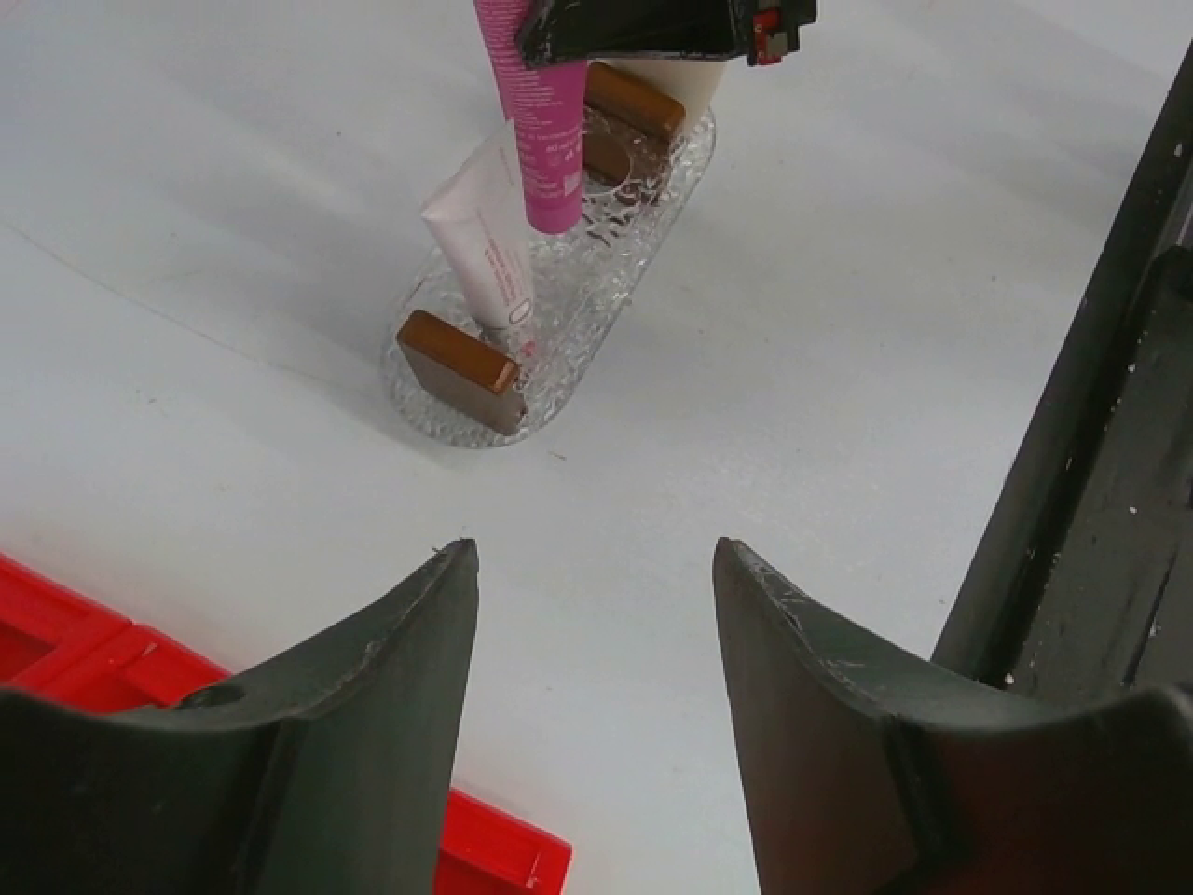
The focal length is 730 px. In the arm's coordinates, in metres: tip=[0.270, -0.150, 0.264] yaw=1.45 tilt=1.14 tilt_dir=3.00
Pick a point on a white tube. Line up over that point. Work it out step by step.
White tube: at (474, 215)
Going straight down, the gripper lands at: (585, 607)
Offset right in the picture ~ -0.044 m
Offset up in the picture ~ 0.142 m
Picture right, in the arm's axes = (cos(yaw), sin(yaw)) = (cos(1.45), sin(1.45)) = (0.121, 0.993)
Picture up, in the arm's axes = (-sin(yaw), cos(yaw)) = (-0.993, 0.121)
Move = offset right * picture right + offset up * picture up = -0.044 * (0.121, 0.993) + 0.142 * (-0.993, 0.121) = (-0.146, -0.027) m
Target = tip + move = (0.270, -0.150) + (-0.146, -0.027) = (0.124, -0.177) m
Distance to move = sqrt((-0.146)**2 + (-0.027)**2) = 0.148 m
Lined up to begin with (within 0.02 m)? 0.148 >= 0.02, so no
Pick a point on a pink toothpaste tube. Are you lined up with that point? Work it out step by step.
Pink toothpaste tube: at (541, 97)
Going straight down, the gripper lands at: (585, 607)
Offset right in the picture ~ -0.018 m
Offset up in the picture ~ 0.184 m
Picture right, in the arm's axes = (cos(yaw), sin(yaw)) = (cos(1.45), sin(1.45)) = (0.121, 0.993)
Picture up, in the arm's axes = (-sin(yaw), cos(yaw)) = (-0.993, 0.121)
Move = offset right * picture right + offset up * picture up = -0.018 * (0.121, 0.993) + 0.184 * (-0.993, 0.121) = (-0.185, 0.004) m
Target = tip + move = (0.270, -0.150) + (-0.185, 0.004) = (0.085, -0.146) m
Distance to move = sqrt((-0.185)**2 + 0.004**2) = 0.185 m
Lined up (within 0.02 m)? 0.185 >= 0.02, so no
